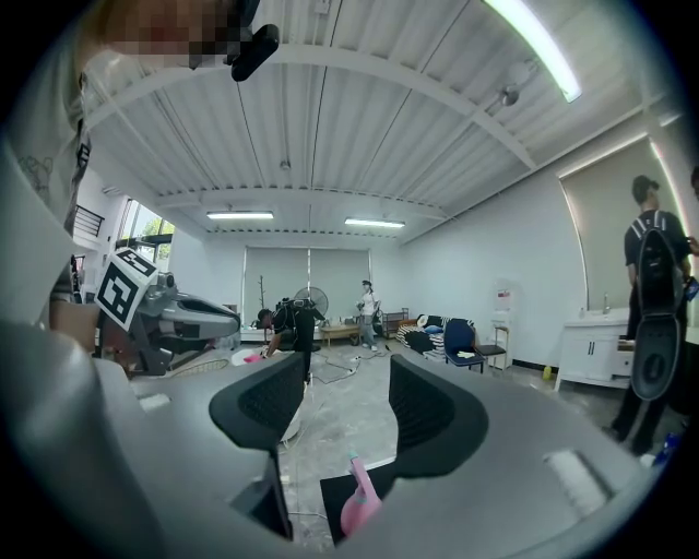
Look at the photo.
> Compute the depth of the spot at (457, 203) in camera coordinates.
Around 8.5 feet.
> So how far is the spot at (331, 235) from the spot at (367, 248)?
Around 3.4 feet.
> What's the distance from my viewpoint to the spot at (275, 192)?
Around 7.4 feet.
> Need the farther of the spot at (418, 351) and the spot at (331, 235) from the camera.
The spot at (331, 235).
